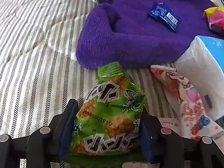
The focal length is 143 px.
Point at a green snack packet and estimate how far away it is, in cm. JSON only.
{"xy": [109, 118], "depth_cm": 8.8}
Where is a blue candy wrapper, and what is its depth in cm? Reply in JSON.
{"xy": [164, 18], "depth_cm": 20.5}
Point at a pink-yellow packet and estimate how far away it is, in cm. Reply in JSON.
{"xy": [223, 20], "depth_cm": 20.1}
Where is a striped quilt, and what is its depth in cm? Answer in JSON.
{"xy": [9, 53], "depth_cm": 15.1}
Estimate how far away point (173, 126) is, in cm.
12.2
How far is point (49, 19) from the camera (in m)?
0.20
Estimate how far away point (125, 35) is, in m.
0.13
